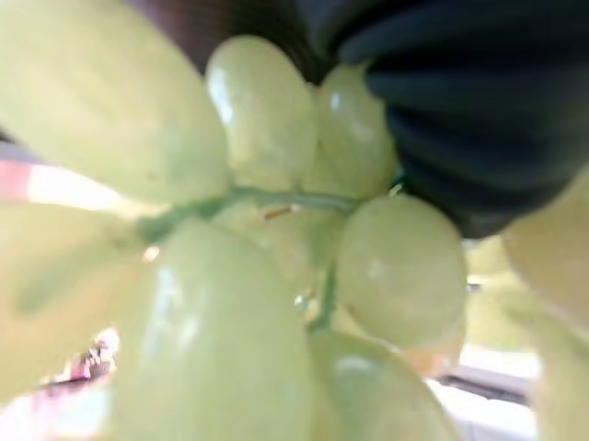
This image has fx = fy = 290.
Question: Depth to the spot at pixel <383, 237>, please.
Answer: Somewhere near 6.6 cm.

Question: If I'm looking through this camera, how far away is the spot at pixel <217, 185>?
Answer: The depth is 6.4 cm.

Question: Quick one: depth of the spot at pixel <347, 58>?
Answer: Estimated at 6.2 cm.

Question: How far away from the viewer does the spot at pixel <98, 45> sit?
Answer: It's 4.5 cm away.

